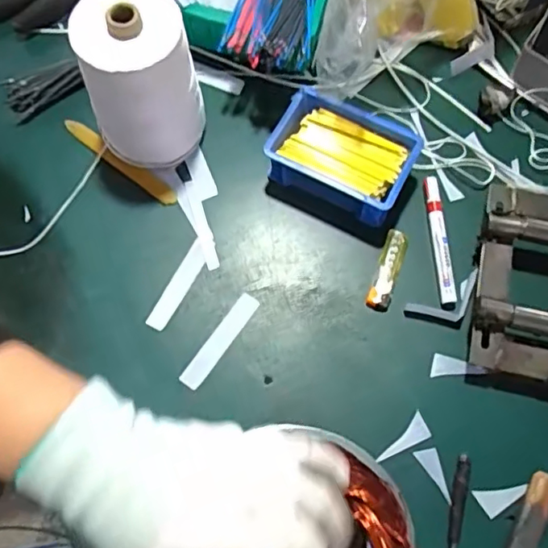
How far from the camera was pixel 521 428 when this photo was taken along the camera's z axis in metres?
0.561

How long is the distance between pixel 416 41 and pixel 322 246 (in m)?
0.277

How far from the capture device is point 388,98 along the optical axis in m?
0.716

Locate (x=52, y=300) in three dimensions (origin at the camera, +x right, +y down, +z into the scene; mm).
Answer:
(-236, 29, 619)

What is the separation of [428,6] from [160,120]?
319 mm

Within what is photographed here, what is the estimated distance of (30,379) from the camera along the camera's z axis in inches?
11.56

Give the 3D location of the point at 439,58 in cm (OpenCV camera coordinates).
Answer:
(20.2, -26.4, 70.9)

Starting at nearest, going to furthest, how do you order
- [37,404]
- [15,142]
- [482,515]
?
[37,404]
[482,515]
[15,142]

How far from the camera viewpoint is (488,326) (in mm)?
556

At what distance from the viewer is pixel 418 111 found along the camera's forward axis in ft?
2.228

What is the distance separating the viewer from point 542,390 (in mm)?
570

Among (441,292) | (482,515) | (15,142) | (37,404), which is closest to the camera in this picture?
(37,404)

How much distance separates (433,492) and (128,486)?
0.354 m

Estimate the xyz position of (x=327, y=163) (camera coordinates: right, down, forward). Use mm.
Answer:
(57, -118, 622)

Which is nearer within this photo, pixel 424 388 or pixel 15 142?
pixel 424 388

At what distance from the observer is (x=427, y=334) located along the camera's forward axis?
1.938 ft

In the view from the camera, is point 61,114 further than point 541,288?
Yes

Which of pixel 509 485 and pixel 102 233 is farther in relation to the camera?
pixel 102 233

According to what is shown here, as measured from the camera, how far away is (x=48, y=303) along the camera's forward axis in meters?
0.618

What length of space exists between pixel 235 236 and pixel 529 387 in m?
0.338

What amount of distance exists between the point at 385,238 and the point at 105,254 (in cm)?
30.7

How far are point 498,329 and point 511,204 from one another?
13.8 cm

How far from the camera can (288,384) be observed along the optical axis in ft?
1.947
